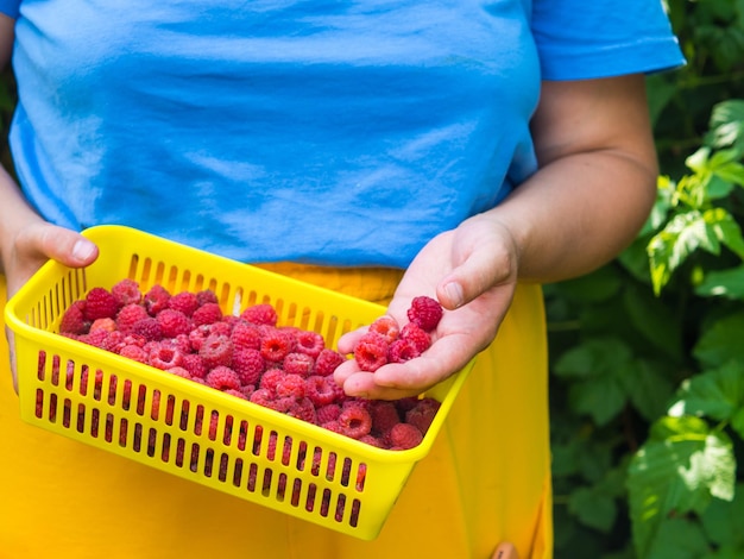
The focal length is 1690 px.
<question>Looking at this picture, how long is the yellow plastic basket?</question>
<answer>10 inches</answer>
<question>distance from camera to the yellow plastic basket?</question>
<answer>40 inches</answer>
